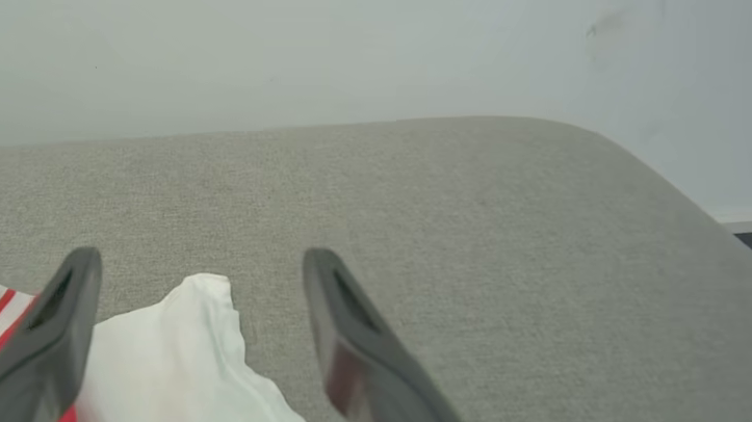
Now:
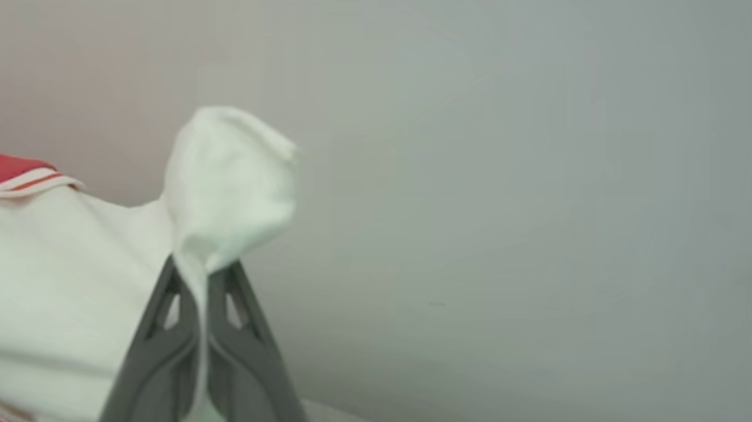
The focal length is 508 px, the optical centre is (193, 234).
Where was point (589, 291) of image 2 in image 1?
[385, 37]
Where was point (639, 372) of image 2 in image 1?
[438, 86]
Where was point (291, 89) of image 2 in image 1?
out of view
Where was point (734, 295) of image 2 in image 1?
[462, 10]
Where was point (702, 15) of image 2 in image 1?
out of view
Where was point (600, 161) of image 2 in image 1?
out of view
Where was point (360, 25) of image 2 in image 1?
out of view
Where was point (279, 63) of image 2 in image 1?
out of view
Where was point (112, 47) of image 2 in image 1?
out of view
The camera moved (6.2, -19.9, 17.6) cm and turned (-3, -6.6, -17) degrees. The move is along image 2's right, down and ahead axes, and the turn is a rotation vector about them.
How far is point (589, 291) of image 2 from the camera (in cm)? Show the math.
Match in image 1: (385, 37)
Lens distortion: too large to triangulate
Depth ≈ 32.9 cm
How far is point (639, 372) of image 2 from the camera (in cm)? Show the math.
Match in image 1: (438, 86)
Lens distortion: too large to triangulate
Depth ≈ 35.4 cm
